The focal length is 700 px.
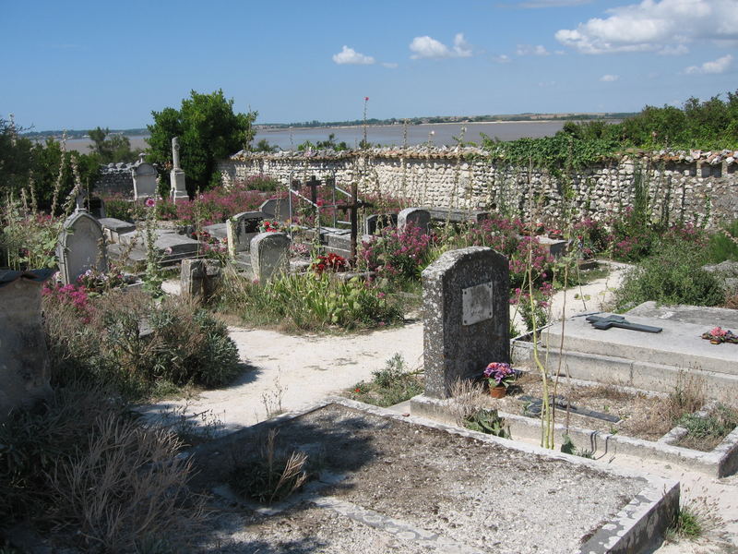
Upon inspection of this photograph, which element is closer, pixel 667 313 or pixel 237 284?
pixel 667 313

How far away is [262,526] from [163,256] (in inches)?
365

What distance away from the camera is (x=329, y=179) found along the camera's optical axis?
56.2 feet

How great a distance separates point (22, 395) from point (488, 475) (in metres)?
3.03

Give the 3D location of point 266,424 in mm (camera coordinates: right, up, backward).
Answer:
(-826, -1181, -5625)

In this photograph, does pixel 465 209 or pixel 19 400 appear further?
pixel 465 209

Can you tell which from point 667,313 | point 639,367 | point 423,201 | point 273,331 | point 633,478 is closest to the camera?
point 633,478

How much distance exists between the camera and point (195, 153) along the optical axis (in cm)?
2550

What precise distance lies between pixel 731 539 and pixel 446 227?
28.9 ft

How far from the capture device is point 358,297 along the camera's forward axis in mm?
10008

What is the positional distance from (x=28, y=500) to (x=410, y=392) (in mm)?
3917

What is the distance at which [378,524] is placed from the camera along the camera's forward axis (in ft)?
12.9

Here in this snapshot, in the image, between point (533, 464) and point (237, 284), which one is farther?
point (237, 284)

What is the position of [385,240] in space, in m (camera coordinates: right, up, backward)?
(0.27, 0.61, -11.76)

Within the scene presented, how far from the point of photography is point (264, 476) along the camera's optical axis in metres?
4.35

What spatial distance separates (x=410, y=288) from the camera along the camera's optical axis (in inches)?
459

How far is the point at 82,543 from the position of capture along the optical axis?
142 inches

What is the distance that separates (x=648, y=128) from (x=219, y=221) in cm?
1245

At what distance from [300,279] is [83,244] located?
3.47 m

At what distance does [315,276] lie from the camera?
10773mm

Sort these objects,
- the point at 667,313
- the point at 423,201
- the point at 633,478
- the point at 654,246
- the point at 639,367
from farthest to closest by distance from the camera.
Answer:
1. the point at 423,201
2. the point at 654,246
3. the point at 667,313
4. the point at 639,367
5. the point at 633,478

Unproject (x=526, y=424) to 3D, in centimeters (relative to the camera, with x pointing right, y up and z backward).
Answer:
(129, -120, -573)

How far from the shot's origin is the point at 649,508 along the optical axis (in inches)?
157
